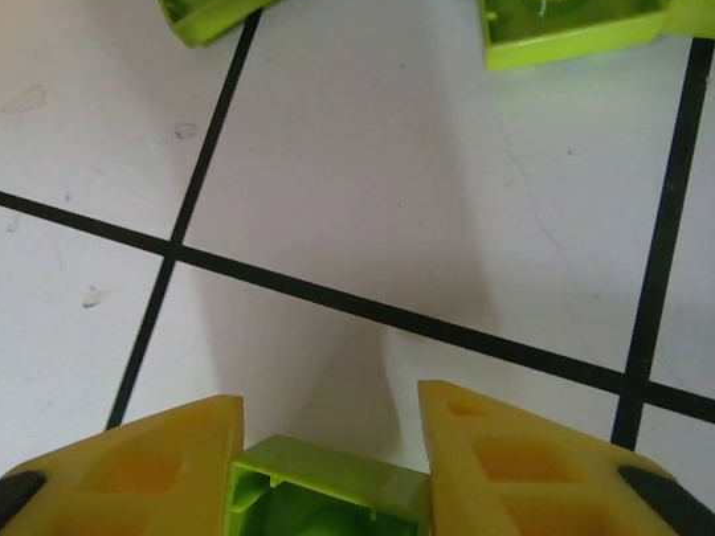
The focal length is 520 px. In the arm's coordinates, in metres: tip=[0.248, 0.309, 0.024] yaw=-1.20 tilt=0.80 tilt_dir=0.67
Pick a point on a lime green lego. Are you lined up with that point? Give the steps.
Lime green lego: pixel (372, 503)
Where the gripper would land if lowered vertically: (344, 412)
Gap right in the picture ≈ 0.011 m
Gap up in the picture ≈ -0.011 m
Picture right, in the arm's axes = (cos(yaw), sin(yaw)) = (cos(-1.20), sin(-1.20)) = (0.362, -0.932)
Picture up, in the arm's axes = (-sin(yaw), cos(yaw)) = (0.932, 0.362)
Move = gap right · picture right + gap up · picture up = 0.011 · (0.362, -0.932) + (-0.011) · (0.932, 0.362) = (-0.006, -0.014) m
New position = tip + move = (0.248, 0.309) + (-0.006, -0.014) = (0.242, 0.295) m
Length of the move = √((-0.006)² + (-0.014)²) = 0.015 m
Lined up (within 0.02 m)? 0.015 < 0.02, so yes
